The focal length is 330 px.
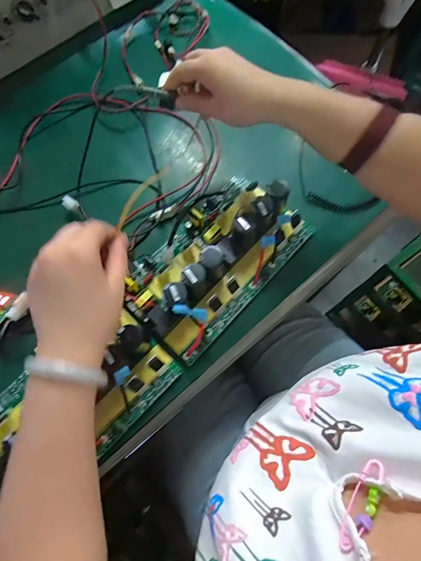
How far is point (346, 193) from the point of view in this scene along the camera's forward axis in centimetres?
44.7

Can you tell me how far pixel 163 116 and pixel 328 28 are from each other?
2.984 ft

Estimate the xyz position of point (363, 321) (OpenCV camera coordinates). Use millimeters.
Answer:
(461, 125, 1008)

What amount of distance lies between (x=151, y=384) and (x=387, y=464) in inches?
10.05

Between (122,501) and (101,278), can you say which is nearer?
(101,278)

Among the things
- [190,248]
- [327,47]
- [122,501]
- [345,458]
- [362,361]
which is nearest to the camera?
[345,458]

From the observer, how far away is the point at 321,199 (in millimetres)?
471

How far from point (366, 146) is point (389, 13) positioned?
0.699 metres

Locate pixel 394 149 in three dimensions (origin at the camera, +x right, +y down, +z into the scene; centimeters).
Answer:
(17.6, -12.5, 32.1)

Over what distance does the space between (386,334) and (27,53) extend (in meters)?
0.970

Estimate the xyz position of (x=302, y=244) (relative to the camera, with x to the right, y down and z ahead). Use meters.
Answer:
(0.124, -0.049, 0.453)

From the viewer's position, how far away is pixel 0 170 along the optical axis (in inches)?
21.49

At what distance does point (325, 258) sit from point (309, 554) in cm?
34.0

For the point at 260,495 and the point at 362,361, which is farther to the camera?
the point at 362,361

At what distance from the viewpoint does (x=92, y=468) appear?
26.8 centimetres

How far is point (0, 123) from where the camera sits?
0.536 metres

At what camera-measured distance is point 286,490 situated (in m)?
0.249

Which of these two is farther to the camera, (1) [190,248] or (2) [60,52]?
(2) [60,52]

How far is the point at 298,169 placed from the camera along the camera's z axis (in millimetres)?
460

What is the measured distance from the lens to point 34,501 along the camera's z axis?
0.753 ft

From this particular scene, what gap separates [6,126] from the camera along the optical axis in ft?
1.767

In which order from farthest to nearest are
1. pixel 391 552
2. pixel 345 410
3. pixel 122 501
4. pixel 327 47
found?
pixel 327 47, pixel 122 501, pixel 345 410, pixel 391 552

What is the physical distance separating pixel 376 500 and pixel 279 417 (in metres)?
0.100
